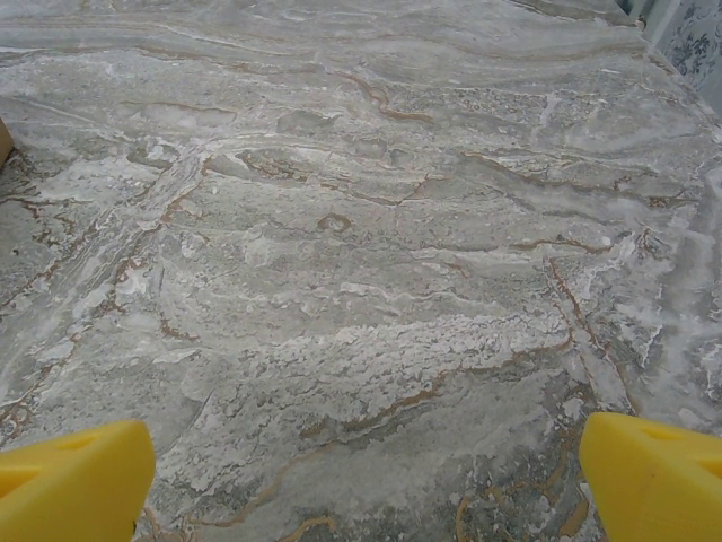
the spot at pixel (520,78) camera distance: 280mm.
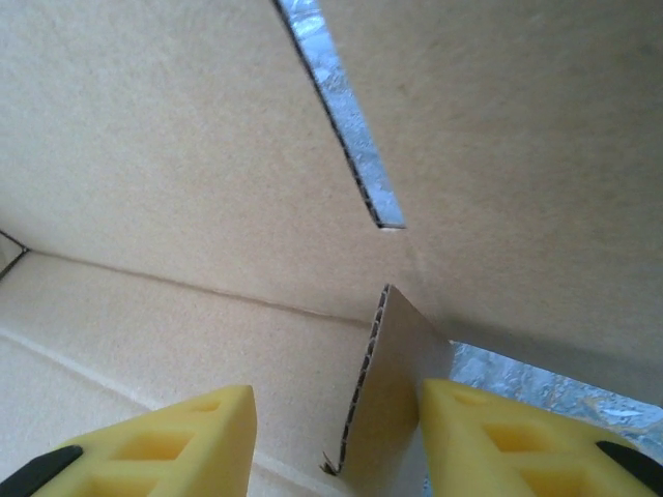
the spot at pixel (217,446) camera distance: 67mm.
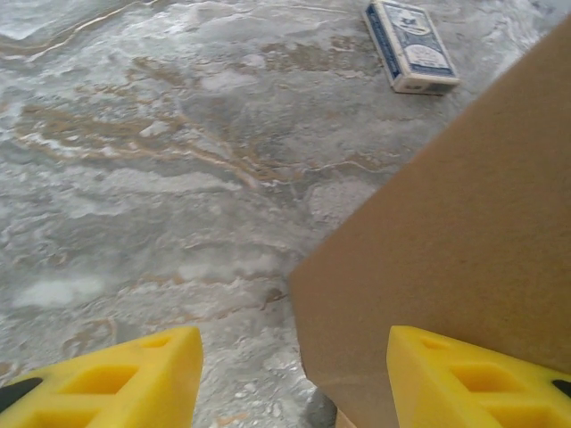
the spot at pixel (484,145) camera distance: 79mm.
